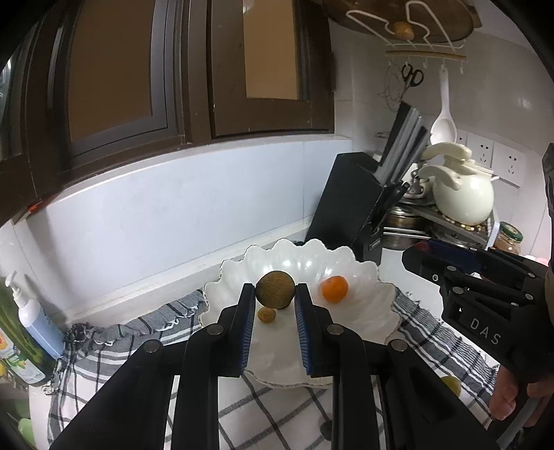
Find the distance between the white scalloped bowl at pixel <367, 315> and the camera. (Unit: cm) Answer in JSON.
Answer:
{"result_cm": 29.4}
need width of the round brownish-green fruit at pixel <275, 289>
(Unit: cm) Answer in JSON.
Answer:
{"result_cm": 2.2}
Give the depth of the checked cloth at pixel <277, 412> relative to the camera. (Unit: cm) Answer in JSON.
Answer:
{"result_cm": 19.5}
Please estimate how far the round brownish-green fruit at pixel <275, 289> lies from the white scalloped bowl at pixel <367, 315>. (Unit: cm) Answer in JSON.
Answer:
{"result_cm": 24.9}
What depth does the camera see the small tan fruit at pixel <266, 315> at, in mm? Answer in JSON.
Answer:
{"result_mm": 309}
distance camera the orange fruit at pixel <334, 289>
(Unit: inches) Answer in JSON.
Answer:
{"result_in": 13.0}
